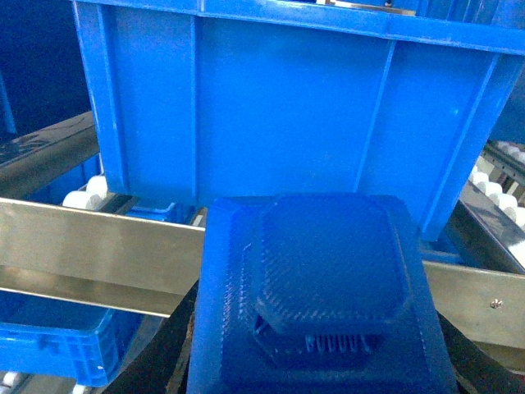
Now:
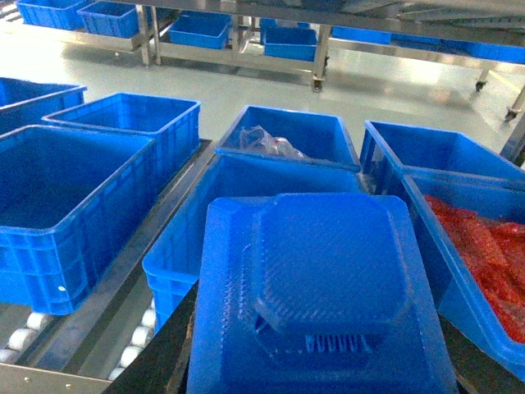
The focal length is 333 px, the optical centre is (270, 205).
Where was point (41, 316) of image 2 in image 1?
[83, 387]
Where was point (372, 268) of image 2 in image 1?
on the gripper
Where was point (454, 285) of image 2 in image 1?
hidden
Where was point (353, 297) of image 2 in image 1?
on the gripper
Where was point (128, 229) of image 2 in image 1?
hidden
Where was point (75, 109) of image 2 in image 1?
hidden
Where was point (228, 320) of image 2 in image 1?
on the gripper
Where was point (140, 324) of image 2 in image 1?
hidden
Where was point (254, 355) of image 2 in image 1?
on the gripper
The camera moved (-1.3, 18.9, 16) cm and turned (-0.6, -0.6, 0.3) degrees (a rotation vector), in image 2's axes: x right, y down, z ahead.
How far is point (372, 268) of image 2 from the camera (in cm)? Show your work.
Match in image 1: it moves with the camera, so can't triangulate
Depth ≈ 6.5 cm
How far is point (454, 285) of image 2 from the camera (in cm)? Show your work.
Match in image 1: hidden, so can't triangulate
Depth ≈ 47.4 cm
